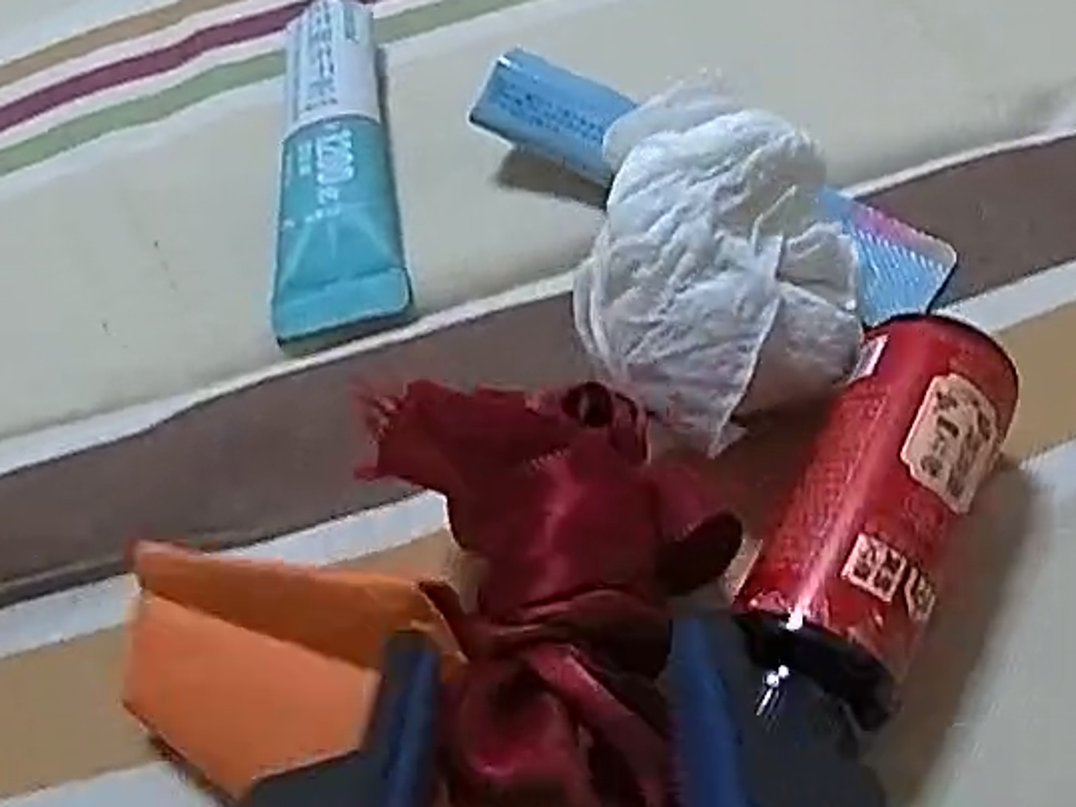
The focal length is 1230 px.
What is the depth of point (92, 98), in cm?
26.7
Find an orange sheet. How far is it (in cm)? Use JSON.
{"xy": [242, 672], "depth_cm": 13.9}
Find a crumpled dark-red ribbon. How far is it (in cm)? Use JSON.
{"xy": [571, 602], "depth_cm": 12.7}
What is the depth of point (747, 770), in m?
0.093
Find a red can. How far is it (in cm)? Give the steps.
Pixel: (891, 492)
Edges: (801, 462), (955, 546)
Size in pixels = √((955 − 801)² + (546 − 462)²) = 175 px
Physical size ≈ 2.2 cm
Distance from the camera = focal length × physical size / size in pixels = 1230 × 2.2 / 175 = 15.5 cm
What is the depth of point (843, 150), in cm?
21.9
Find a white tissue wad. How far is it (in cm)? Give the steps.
Pixel: (711, 272)
Edges: (596, 233), (863, 330)
Size in pixels = √((863 − 596)² + (330 − 233)²) = 284 px
Physical size ≈ 3.9 cm
Distance from the camera = focal length × physical size / size in pixels = 1230 × 3.9 / 284 = 16.9 cm
